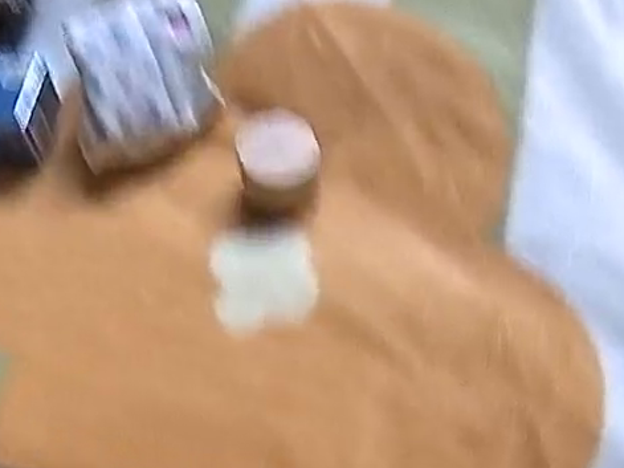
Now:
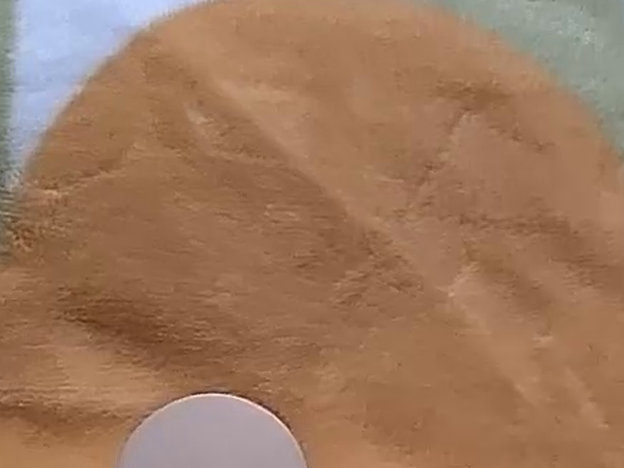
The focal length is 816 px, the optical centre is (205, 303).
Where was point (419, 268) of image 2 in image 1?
[390, 115]
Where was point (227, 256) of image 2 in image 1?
[311, 89]
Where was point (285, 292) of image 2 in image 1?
[331, 109]
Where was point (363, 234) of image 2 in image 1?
[370, 96]
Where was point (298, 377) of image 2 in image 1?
[326, 142]
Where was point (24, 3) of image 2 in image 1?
out of view
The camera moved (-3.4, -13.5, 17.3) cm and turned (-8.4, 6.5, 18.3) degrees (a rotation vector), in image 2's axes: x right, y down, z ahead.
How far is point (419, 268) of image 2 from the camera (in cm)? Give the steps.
Same point in image 1: (390, 115)
Lens distortion: too large to triangulate
Estimated depth: about 14.8 cm
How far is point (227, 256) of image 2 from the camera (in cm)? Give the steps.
Same point in image 1: (311, 89)
Lens distortion: too large to triangulate
Estimated depth: about 15.1 cm
